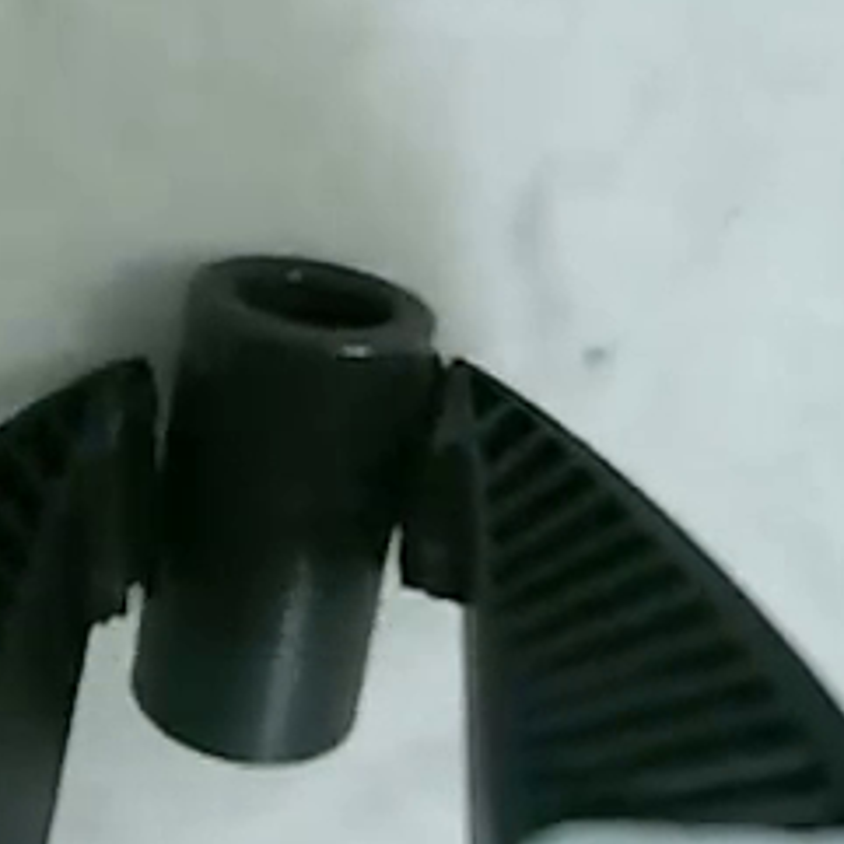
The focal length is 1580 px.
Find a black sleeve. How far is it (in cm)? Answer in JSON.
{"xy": [278, 593], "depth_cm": 11.6}
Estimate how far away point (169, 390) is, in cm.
12.3
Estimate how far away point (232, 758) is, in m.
0.120
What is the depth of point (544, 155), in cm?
11.8
